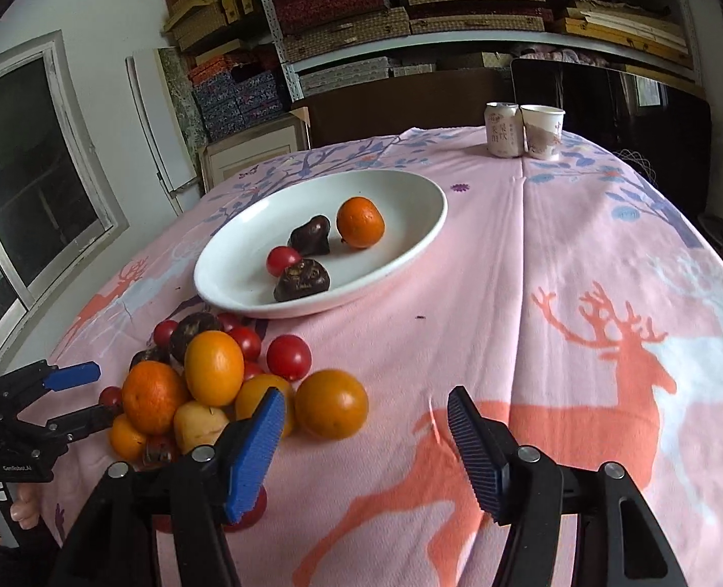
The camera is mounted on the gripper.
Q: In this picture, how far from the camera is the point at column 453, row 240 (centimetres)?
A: 27.9
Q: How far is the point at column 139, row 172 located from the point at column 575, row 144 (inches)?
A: 65.0
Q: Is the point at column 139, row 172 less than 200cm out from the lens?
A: Yes
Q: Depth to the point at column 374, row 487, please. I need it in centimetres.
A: 12.7
